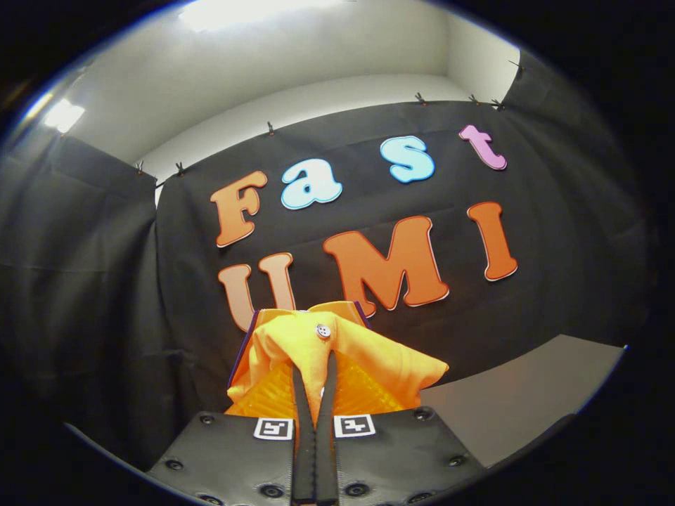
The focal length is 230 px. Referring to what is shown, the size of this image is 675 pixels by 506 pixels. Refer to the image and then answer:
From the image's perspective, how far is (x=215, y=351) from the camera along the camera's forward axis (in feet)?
2.501

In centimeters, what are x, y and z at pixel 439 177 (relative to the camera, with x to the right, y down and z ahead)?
(41.5, -34.9, 82.3)

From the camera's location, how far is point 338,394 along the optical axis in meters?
0.085

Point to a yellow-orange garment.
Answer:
(308, 351)

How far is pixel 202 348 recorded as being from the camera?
750 mm

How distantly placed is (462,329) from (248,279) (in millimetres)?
791

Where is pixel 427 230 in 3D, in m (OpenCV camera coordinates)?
(0.313, -0.090, 0.758)

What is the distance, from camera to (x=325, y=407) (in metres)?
0.074

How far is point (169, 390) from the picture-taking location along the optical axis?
21.46 inches

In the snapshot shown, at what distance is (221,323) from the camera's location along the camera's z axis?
0.788 meters

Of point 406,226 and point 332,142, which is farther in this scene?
point 332,142

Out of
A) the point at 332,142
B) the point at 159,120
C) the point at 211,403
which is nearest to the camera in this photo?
the point at 211,403

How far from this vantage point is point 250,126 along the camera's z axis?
140.7cm

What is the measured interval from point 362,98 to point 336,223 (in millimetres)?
1415

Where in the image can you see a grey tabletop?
(519, 400)

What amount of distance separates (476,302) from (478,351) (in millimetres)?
202

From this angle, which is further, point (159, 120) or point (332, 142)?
point (159, 120)

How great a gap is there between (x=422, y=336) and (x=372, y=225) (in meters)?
0.456

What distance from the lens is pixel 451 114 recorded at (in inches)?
36.38
